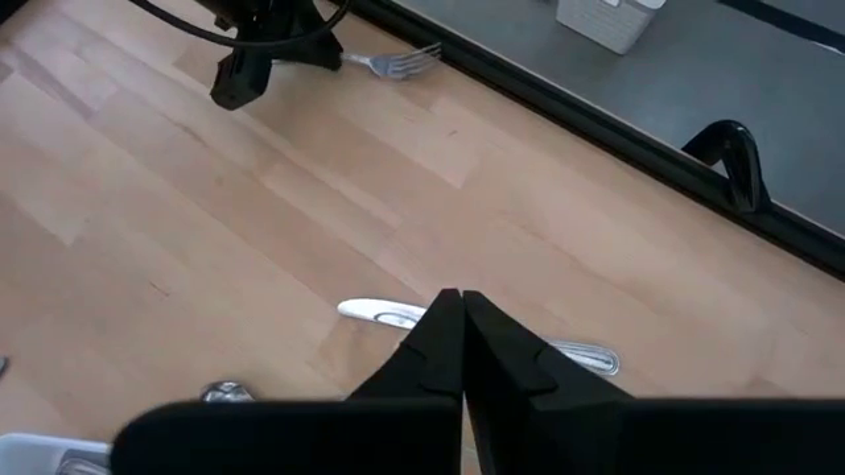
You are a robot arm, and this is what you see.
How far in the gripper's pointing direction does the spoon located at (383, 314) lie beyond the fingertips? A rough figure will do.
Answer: 20 cm
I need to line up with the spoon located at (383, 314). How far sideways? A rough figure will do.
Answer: Left: 4 cm
